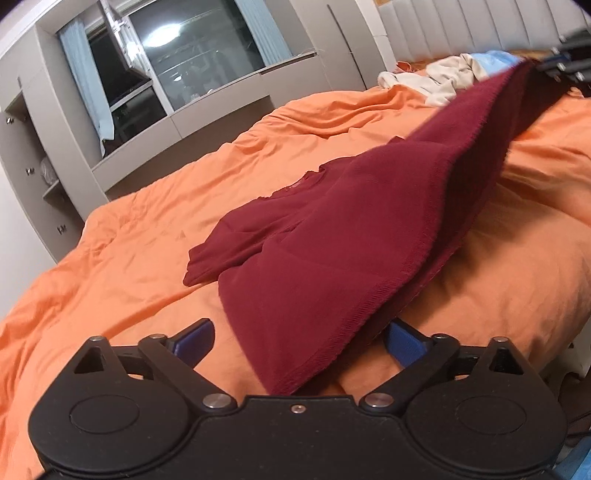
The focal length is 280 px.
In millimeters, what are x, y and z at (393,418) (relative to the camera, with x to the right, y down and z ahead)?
(22, 38, 53)

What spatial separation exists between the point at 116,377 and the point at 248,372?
0.11 metres

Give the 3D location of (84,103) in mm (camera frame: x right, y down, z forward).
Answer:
(-1837, -1297, 1551)

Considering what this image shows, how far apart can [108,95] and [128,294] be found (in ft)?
7.89

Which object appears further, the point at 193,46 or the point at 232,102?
the point at 193,46

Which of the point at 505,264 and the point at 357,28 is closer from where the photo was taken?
the point at 505,264

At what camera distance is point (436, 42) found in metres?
0.99

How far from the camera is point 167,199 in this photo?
1.04 m

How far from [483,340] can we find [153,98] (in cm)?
282.6

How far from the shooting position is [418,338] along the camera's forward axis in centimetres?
10.5

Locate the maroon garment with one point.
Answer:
(332, 236)

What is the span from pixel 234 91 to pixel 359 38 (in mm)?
1090

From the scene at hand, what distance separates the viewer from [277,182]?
26.21 inches

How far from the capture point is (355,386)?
0.437ft

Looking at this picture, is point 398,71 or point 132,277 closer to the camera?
point 132,277

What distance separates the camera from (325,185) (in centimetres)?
50.4

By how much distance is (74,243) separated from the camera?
168.1 centimetres

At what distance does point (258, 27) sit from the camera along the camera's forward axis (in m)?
1.78
